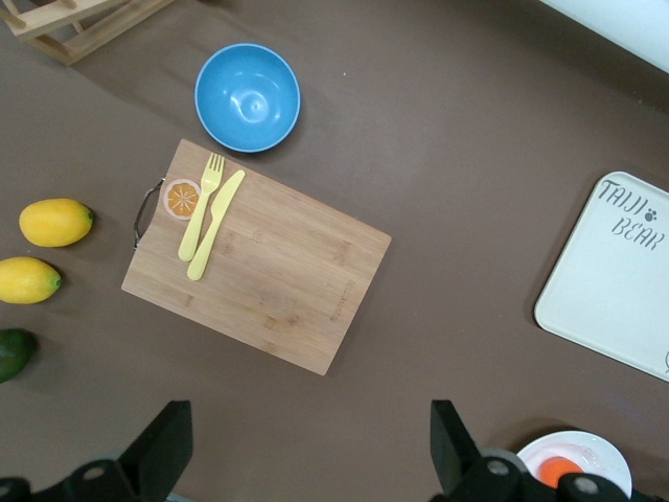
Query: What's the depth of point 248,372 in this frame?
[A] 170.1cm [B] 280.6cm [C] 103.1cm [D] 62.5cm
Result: [D]
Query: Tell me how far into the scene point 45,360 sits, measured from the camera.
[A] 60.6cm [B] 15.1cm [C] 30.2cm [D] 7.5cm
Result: [A]
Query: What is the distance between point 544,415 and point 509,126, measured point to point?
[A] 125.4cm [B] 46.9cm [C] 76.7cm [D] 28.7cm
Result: [B]
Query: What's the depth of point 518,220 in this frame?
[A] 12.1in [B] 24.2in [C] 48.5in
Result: [B]
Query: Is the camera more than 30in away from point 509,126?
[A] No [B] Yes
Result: [A]
